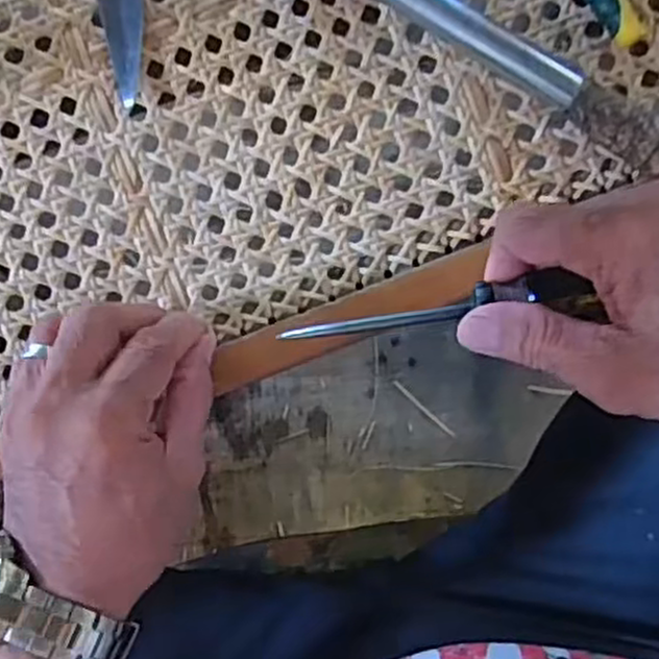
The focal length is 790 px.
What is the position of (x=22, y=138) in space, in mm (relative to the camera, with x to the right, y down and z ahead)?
(-148, -92, 378)

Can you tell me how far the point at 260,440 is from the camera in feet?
2.75

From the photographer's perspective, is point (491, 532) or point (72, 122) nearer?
point (72, 122)

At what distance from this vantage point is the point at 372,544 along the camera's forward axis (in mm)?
487

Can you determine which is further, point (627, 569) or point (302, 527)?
point (302, 527)

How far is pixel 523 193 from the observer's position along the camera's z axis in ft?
1.24

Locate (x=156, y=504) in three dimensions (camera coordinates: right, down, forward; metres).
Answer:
(-0.071, 0.072, 0.318)

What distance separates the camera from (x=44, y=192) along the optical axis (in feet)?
1.24

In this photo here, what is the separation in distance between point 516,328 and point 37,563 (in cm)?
21.2

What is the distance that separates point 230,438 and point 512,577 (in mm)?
468

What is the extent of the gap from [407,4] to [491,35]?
1.60 inches

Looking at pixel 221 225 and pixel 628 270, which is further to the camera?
pixel 221 225

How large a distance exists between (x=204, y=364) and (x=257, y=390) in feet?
1.53

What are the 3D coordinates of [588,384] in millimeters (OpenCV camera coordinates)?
(95, 20, 290)

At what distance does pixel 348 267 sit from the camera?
381 millimetres

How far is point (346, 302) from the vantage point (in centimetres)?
38.2

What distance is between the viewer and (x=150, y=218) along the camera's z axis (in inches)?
14.95

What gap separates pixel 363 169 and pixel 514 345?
12.1 cm

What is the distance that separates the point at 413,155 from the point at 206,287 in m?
0.12

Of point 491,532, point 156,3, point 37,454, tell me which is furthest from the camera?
point 491,532

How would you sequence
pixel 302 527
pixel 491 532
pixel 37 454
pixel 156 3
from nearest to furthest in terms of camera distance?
1. pixel 37 454
2. pixel 156 3
3. pixel 491 532
4. pixel 302 527

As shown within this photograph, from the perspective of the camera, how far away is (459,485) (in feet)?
2.79

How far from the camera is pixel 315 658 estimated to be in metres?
0.38
